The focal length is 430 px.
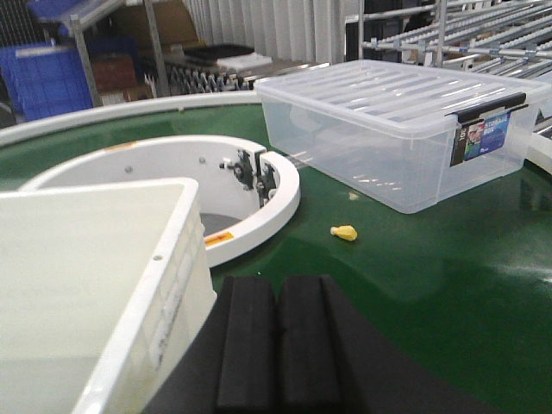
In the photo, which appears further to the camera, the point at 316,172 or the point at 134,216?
the point at 316,172

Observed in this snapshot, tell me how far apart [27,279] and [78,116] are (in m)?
1.30

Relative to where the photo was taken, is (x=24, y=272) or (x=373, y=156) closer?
(x=24, y=272)

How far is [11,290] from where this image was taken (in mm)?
484

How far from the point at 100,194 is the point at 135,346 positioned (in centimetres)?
24.1

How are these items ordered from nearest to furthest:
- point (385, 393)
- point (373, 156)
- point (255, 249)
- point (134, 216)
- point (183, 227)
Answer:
1. point (385, 393)
2. point (183, 227)
3. point (134, 216)
4. point (255, 249)
5. point (373, 156)

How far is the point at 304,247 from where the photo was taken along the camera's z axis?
708 mm

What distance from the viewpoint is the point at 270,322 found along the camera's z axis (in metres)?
0.10

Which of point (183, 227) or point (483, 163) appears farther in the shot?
point (483, 163)

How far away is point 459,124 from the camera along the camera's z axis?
2.361 ft

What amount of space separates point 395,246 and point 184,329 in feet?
1.34

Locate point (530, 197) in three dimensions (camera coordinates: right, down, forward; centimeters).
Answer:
(45.8, 0.6, 77.4)

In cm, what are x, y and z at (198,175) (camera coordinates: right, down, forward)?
(-21.5, -5.3, 119.1)

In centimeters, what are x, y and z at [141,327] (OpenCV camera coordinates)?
(-7.7, 7.7, 24.8)

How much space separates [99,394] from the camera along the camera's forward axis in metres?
0.20

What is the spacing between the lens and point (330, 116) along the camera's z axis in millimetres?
861

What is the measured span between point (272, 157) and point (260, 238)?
1.070 ft

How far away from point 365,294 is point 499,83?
1.907 feet

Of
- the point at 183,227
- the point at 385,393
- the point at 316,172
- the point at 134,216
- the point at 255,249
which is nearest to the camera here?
the point at 385,393

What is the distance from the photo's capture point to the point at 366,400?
7.1 centimetres

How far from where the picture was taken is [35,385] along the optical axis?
480 mm

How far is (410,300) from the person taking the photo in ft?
1.86

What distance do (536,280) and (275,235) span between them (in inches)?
15.47
